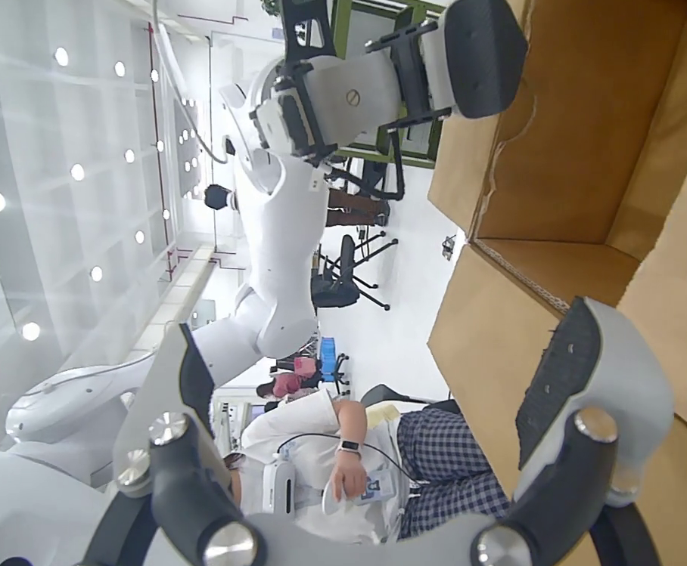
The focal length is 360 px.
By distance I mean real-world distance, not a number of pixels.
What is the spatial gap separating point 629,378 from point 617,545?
0.033 meters

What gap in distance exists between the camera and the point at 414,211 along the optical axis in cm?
260.7

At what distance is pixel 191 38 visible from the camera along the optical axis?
18.610 ft

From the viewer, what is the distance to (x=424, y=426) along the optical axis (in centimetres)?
92.6

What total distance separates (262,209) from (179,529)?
325 millimetres

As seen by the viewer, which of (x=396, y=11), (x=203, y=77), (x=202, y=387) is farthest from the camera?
(x=203, y=77)

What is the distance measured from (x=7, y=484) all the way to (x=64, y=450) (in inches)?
4.84

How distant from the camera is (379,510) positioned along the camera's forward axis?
870 mm

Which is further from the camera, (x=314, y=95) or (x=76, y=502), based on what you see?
(x=76, y=502)

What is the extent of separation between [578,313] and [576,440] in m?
0.038

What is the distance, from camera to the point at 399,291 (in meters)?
2.815

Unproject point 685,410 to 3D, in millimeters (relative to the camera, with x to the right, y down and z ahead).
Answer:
(144, 53, 128)

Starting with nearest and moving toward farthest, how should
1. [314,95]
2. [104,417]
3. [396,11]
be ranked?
[314,95]
[104,417]
[396,11]

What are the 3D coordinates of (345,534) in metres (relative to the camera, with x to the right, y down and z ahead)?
(-0.004, 0.624, 0.845)

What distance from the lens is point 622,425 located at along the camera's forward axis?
6.7 centimetres

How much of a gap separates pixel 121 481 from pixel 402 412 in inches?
43.14

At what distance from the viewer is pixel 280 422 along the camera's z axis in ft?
3.295

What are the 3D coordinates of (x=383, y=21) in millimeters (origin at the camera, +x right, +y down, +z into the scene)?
(163, -1118, 1547)

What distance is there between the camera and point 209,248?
20.026 feet

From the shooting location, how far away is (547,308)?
223 millimetres

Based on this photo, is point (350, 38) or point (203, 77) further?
point (203, 77)

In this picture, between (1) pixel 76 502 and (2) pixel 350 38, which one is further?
(2) pixel 350 38

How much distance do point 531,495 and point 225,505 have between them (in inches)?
2.25
